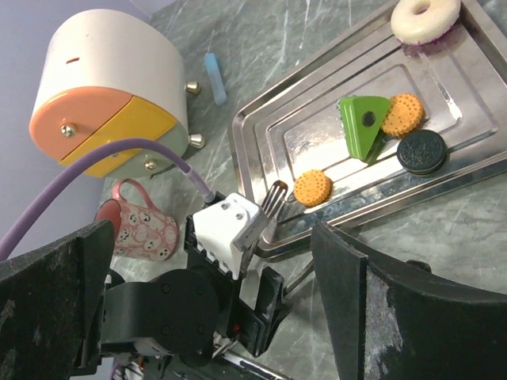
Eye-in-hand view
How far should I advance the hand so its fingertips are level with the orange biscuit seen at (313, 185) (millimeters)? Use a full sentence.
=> To be level with the orange biscuit seen at (313, 185), the gripper must still advance 199 millimeters.
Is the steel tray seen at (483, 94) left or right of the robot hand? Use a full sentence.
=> Relative to my fingers, the steel tray seen at (483, 94) is on my right.
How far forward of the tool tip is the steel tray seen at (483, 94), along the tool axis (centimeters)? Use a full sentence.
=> Looking down the gripper's axis, the fingertips are behind the steel tray seen at (483, 94) by 21 centimeters.
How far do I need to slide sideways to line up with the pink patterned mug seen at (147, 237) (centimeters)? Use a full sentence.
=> Taken left-right from the claw, the pink patterned mug seen at (147, 237) is located 12 centimeters to the left.
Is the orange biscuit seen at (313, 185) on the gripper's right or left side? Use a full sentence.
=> To grasp the orange biscuit seen at (313, 185), the jaws have to slide right.
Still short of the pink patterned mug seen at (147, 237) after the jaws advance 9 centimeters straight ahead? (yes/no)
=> Yes
